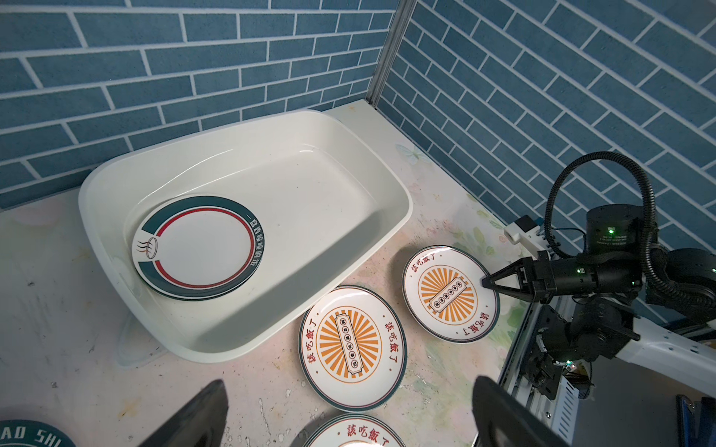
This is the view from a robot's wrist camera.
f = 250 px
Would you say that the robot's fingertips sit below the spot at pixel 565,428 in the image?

No.

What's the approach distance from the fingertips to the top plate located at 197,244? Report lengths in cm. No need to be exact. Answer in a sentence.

The remaining forward travel before the fingers are even with the top plate located at 197,244 is 30 centimeters.

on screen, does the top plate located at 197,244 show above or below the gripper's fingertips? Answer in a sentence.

The top plate located at 197,244 appears above the gripper's fingertips in the shot.

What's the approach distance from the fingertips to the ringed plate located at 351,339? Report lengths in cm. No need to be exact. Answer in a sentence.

The remaining forward travel before the fingers are even with the ringed plate located at 351,339 is 25 centimeters.

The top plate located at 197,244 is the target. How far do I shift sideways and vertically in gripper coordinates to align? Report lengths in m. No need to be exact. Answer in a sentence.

To line the gripper up with the top plate located at 197,244 in its own frame, it should move 0.23 meters left and 0.09 meters down.

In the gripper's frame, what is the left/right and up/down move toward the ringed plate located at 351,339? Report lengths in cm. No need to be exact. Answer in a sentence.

In the gripper frame, pointing the fingers straight at the ringed plate located at 351,339 calls for a shift of 1 centimeter right and 23 centimeters down.

